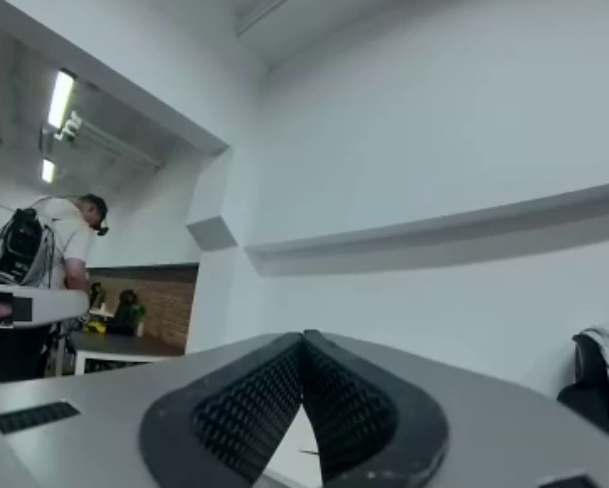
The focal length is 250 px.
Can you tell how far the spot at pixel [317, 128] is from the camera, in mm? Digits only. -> 1387
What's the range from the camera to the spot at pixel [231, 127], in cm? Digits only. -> 161
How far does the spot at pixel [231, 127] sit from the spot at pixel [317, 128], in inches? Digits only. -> 25
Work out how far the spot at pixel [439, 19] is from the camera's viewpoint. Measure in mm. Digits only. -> 1033
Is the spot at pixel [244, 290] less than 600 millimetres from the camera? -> no
